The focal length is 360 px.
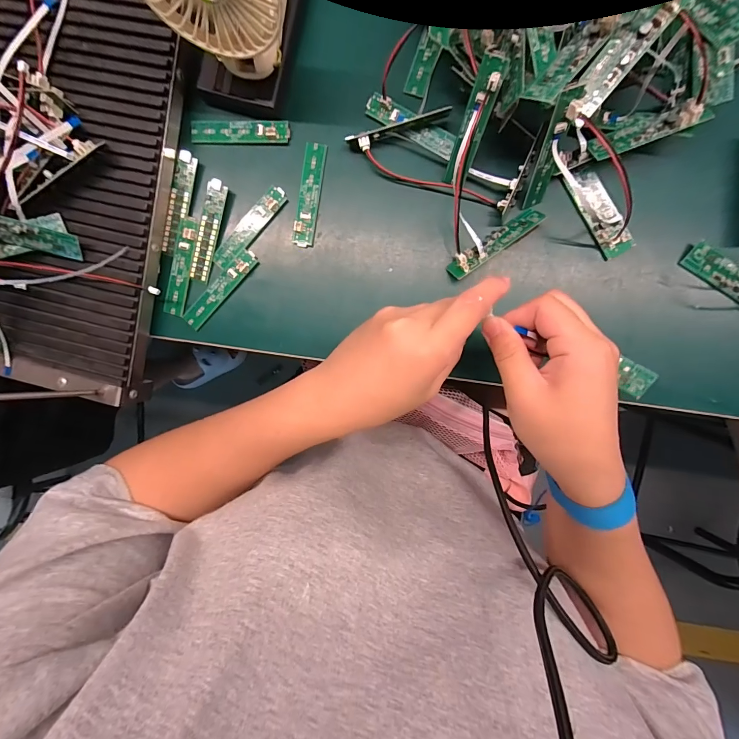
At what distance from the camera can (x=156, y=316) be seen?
0.315 meters

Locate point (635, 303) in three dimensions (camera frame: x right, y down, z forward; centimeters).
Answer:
(22.2, -5.5, 29.7)

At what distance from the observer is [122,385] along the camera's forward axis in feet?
0.983

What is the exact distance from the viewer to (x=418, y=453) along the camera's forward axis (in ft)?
1.054

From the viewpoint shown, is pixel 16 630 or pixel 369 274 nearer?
pixel 16 630

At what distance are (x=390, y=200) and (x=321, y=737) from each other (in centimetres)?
33.4

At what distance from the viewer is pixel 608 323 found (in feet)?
0.982

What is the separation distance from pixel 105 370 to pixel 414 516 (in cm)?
27.5

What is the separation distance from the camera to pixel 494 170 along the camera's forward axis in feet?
0.969

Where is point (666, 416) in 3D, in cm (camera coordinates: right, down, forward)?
(85.5, 13.4, 102.4)

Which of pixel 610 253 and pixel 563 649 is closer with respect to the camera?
pixel 563 649

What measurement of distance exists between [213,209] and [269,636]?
0.305m

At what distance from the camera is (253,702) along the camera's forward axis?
14.3 cm

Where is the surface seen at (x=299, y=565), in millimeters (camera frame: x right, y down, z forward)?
(-36, 101, 183)

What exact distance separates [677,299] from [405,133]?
0.265 m

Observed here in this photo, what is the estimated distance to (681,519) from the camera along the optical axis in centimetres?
101.7

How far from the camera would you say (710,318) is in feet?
0.980

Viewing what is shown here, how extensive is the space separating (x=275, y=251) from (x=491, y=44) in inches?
9.05

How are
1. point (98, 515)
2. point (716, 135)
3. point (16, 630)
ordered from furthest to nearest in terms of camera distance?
point (716, 135), point (98, 515), point (16, 630)

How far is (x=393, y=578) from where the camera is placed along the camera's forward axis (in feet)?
0.678

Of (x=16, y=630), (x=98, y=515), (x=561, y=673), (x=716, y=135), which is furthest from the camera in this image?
(x=716, y=135)

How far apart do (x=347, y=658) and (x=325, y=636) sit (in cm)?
1.5

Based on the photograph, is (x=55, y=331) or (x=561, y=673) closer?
(x=561, y=673)
